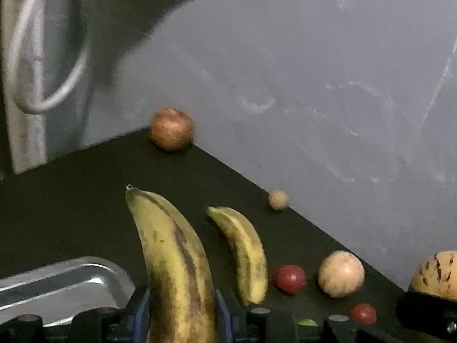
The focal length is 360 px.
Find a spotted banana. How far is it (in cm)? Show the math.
Location: (175, 275)
Endpoints: (150, 290), (212, 283)
Span in the image = sqrt((212 - 150)^2 + (290 - 283)^2) = 62 px
Real span ≈ 2.7 cm
Distance from the camera = focal length * real span / span in the image = 360 * 2.7 / 62 = 15.7 cm
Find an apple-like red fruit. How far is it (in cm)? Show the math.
Location: (172, 129)
Endpoints: (149, 128), (194, 131)
Span in the image = sqrt((194 - 149)^2 + (131 - 128)^2) = 45 px
Real span ≈ 6.6 cm
Distance from the camera = focal length * real span / span in the image = 360 * 6.6 / 45 = 52.8 cm
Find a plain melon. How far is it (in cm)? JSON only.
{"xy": [341, 274], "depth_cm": 35.6}
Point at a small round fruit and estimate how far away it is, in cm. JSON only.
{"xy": [277, 199], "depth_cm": 46.4}
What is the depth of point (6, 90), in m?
0.655
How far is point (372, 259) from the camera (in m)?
0.428
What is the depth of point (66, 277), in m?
0.328
